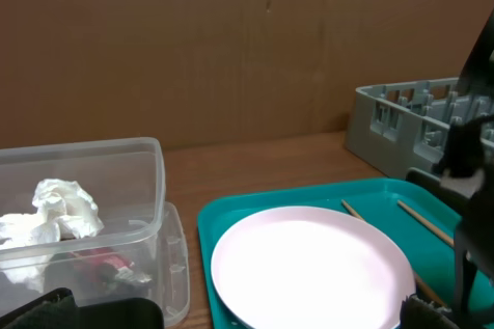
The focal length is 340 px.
Operator: Robot, is the plate at (314, 281) under 49 centimeters from your finger tips? (Y/N)
Robot: Y.
